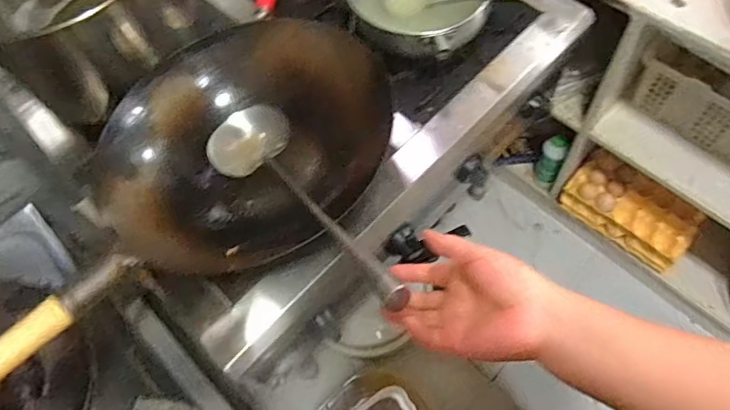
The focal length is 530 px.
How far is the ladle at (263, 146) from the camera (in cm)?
56.2
